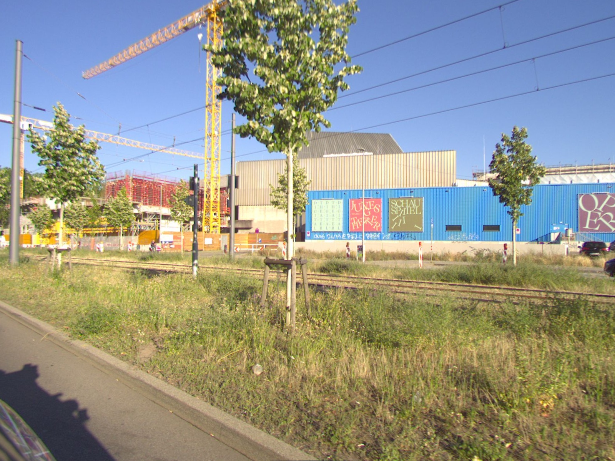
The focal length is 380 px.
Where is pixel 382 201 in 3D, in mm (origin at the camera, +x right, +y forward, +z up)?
(9976, 50444, 3795)

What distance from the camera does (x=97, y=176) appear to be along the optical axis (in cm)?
1376

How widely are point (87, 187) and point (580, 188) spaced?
1958 inches

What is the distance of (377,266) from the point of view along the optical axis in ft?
60.4

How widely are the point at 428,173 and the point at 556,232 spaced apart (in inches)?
1042

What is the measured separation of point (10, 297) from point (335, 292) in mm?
7994

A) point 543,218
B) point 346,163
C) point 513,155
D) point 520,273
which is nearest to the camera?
point 520,273

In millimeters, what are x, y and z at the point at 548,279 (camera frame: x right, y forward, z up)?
(7660, 12034, -1519)

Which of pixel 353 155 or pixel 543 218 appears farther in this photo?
pixel 353 155

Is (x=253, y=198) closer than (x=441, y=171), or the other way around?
(x=441, y=171)

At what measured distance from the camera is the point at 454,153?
2617 inches

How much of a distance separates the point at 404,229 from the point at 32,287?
43.5m

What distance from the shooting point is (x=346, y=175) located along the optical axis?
71.9 m

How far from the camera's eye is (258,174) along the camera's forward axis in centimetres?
7729

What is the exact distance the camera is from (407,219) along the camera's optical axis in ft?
162

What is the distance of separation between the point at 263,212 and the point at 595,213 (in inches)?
2112

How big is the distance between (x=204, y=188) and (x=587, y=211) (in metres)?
60.0

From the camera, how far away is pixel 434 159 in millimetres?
67466

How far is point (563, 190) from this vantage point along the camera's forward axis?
4429 centimetres

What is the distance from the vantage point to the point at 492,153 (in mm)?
14200

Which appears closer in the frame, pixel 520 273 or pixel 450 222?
pixel 520 273

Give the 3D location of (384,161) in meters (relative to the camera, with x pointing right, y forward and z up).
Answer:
(14.13, 69.97, 12.26)

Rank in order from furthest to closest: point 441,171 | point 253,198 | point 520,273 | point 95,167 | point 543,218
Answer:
point 253,198
point 441,171
point 543,218
point 95,167
point 520,273
